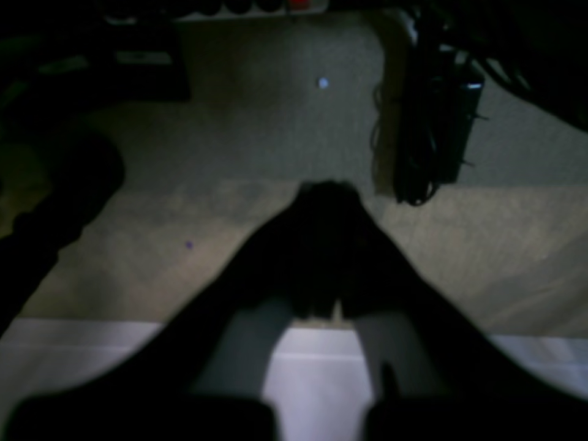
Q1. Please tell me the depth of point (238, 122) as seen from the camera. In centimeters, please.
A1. 34.9 cm

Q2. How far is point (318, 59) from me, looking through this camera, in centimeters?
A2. 30.0 cm

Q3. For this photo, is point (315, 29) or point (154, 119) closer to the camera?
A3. point (315, 29)

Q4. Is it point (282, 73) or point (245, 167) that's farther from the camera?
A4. point (245, 167)

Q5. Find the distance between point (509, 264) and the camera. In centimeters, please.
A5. 43.2 cm

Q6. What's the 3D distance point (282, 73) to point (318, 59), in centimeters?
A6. 3.5 cm

